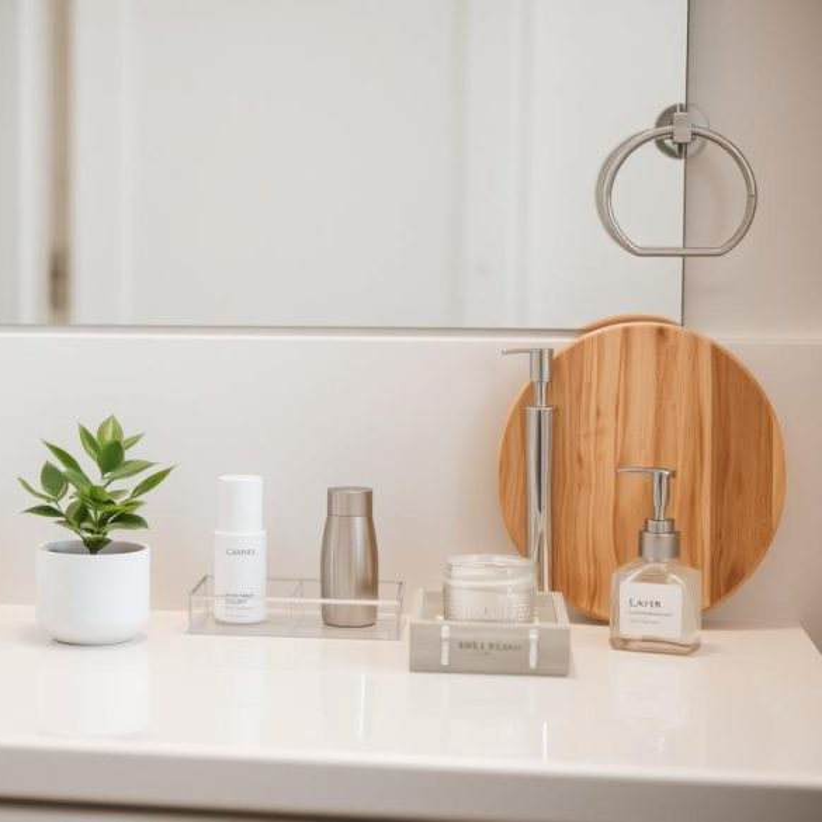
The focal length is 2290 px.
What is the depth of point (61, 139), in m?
1.606
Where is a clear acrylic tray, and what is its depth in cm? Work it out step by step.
Location: (297, 610)
Edge pixels: (187, 610), (401, 613)
Span in pixels = sqrt((401 - 187)**2 + (613 - 610)**2) = 214 px
Physical span ~ 14.4 cm
Distance from the camera = focal length * physical span / span in pixels = 2290 * 14.4 / 214 = 154.1 cm
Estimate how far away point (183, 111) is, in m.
1.591
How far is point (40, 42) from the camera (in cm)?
160.5
